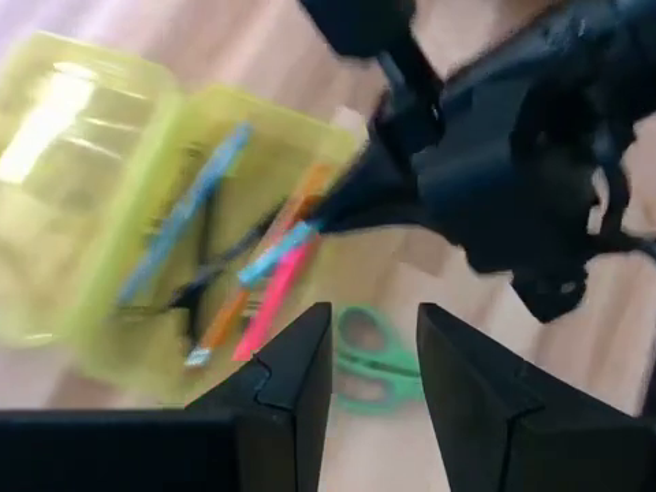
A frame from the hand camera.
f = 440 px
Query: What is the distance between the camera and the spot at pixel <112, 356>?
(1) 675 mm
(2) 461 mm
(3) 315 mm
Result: (3) 315 mm
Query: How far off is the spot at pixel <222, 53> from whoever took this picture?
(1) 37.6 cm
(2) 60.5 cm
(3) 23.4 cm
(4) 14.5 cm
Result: (1) 37.6 cm
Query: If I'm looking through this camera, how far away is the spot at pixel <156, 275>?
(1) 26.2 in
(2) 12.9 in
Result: (2) 12.9 in
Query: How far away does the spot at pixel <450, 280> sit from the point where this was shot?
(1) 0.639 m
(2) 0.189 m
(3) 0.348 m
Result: (3) 0.348 m
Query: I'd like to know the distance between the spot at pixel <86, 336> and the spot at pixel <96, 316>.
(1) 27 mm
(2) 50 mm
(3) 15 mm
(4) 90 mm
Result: (3) 15 mm
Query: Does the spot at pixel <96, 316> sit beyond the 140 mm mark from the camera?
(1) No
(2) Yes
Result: (2) Yes
